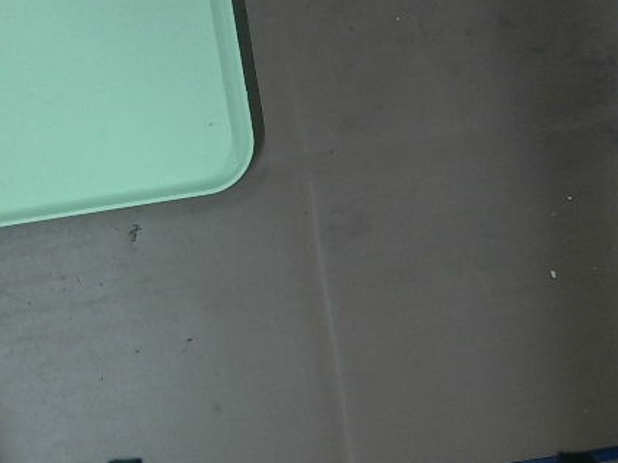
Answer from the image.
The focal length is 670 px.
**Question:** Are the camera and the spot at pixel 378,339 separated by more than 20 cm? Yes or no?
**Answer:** yes

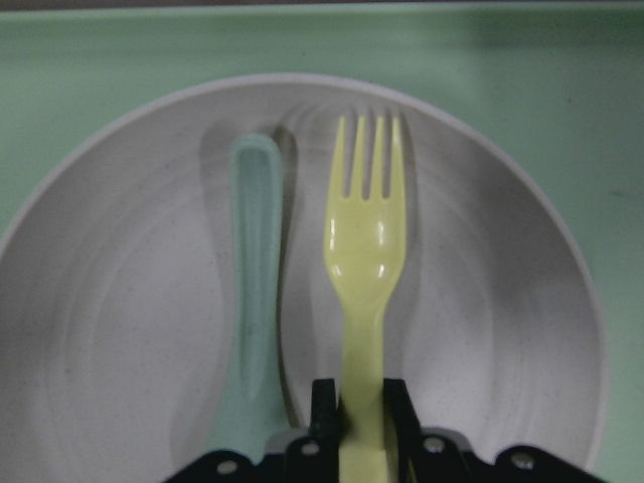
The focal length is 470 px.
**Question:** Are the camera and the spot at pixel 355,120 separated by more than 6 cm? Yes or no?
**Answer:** yes

